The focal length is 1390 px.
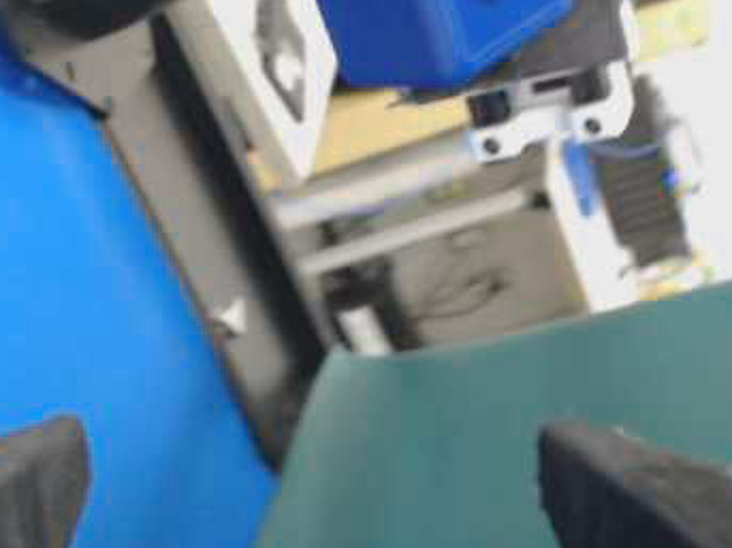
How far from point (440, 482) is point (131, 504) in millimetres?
197

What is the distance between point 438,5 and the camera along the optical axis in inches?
11.58

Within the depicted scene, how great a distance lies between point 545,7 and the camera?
313 mm

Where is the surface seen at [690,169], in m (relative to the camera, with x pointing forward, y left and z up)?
(2.190, -0.504, 0.161)

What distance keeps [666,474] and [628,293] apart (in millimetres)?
2180

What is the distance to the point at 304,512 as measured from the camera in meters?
0.813

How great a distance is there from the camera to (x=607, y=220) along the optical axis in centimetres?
224.1

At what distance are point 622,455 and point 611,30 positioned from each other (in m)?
0.256

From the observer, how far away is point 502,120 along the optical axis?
408mm

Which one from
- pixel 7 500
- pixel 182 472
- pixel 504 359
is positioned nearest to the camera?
pixel 7 500

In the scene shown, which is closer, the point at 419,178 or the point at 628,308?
the point at 628,308

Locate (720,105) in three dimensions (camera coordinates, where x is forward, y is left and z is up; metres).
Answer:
(2.416, -0.605, 0.287)

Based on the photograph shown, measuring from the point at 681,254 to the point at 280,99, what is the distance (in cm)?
122.6

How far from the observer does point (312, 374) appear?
0.949 m

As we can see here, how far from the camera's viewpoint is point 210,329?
81.2 cm

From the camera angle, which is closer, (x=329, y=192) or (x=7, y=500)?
(x=7, y=500)

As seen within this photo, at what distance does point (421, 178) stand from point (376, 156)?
0.277 feet

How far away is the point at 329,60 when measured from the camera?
1.299m

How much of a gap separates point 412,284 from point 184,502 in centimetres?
215.0

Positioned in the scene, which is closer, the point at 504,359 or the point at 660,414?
the point at 660,414

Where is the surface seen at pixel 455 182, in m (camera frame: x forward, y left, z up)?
(2.459, -0.157, 0.160)

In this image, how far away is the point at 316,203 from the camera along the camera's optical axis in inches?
95.12

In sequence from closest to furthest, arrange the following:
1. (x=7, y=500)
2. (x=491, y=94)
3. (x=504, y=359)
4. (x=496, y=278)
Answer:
1. (x=7, y=500)
2. (x=491, y=94)
3. (x=504, y=359)
4. (x=496, y=278)
